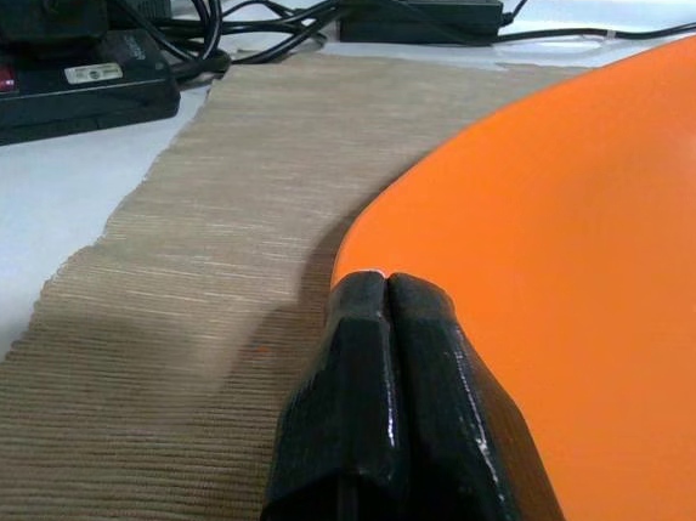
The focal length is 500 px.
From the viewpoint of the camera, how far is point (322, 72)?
1.024 ft

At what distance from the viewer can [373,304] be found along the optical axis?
3.21 inches

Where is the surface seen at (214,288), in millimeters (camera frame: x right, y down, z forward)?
(-40, 8, 148)

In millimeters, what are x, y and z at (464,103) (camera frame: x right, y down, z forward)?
(65, -88, 274)

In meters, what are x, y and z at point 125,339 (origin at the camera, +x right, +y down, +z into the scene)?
(-0.059, 0.021, 0.131)

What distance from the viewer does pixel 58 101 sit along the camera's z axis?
233 mm

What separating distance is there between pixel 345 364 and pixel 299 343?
0.07 metres

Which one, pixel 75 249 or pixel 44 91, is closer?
pixel 75 249

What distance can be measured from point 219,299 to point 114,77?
166mm

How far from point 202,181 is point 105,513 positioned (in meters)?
0.13

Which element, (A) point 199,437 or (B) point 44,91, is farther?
(B) point 44,91

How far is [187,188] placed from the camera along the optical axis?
0.20m

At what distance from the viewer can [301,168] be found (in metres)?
0.21

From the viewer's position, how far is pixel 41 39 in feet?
0.71

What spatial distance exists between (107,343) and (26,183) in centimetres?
11.6

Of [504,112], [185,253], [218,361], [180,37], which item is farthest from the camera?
[180,37]

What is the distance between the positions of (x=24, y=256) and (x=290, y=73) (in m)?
0.20

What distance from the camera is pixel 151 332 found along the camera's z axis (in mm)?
133

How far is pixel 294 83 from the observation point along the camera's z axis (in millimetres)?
294

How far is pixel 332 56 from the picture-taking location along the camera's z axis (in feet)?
1.11

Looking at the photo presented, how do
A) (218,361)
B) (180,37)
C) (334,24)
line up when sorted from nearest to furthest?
(218,361), (180,37), (334,24)

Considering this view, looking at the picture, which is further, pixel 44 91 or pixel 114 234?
pixel 44 91

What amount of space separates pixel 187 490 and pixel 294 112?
20.3cm
